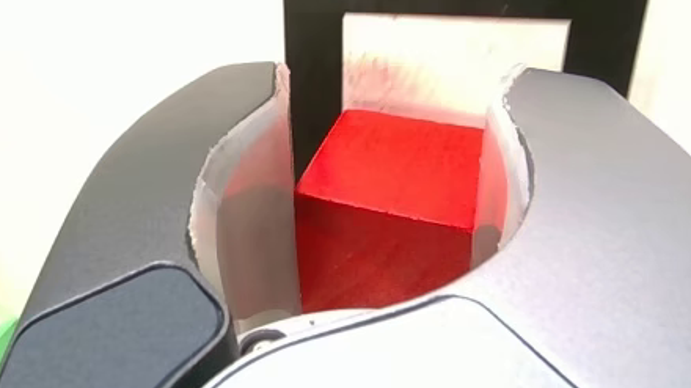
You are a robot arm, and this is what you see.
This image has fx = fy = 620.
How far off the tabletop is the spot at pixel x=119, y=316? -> Its height is 0.127 meters.
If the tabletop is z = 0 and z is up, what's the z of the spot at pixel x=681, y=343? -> It's 0.124 meters up.
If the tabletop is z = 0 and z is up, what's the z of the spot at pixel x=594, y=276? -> It's 0.117 meters up.
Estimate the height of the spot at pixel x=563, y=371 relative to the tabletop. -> It's 0.129 meters up.
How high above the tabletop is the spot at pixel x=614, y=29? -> It's 0.000 meters up.
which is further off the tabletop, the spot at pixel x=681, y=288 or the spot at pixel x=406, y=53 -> It's the spot at pixel x=681, y=288.
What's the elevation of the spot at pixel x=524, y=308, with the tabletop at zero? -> Its height is 0.122 meters.
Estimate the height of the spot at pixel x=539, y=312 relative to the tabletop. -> Its height is 0.122 meters.
